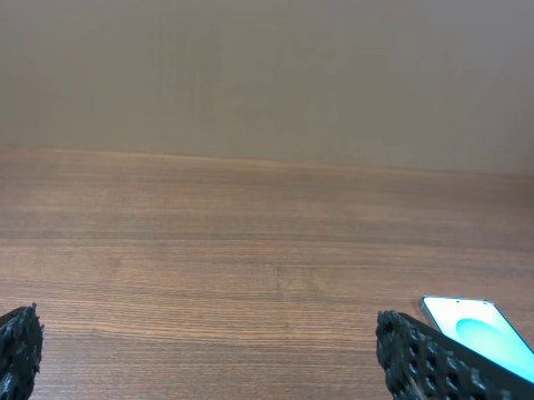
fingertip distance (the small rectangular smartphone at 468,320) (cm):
33.5
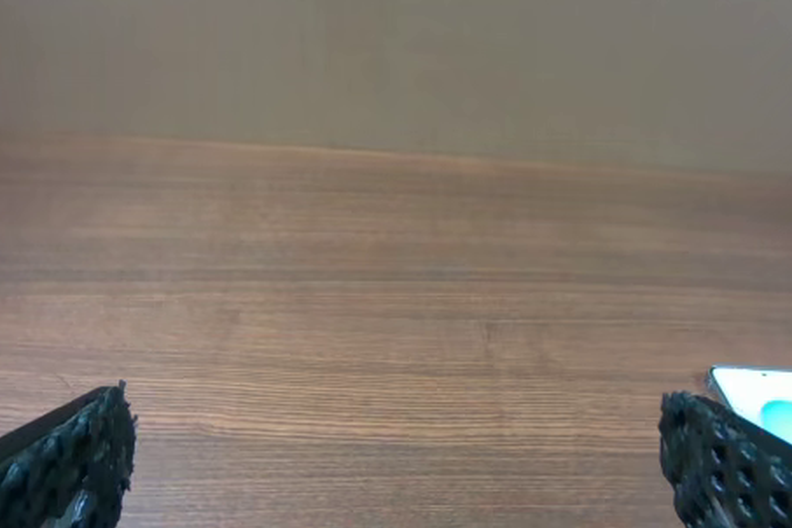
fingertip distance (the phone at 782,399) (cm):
33.5
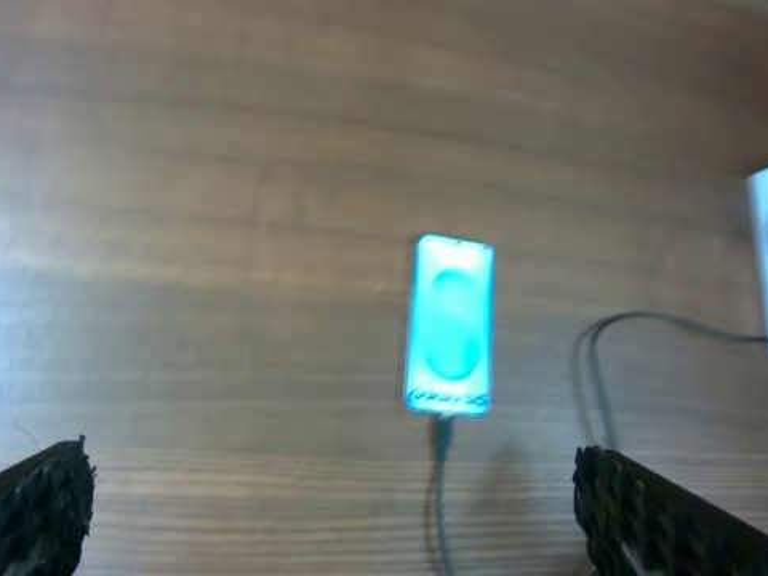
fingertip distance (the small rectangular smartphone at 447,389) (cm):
34.0
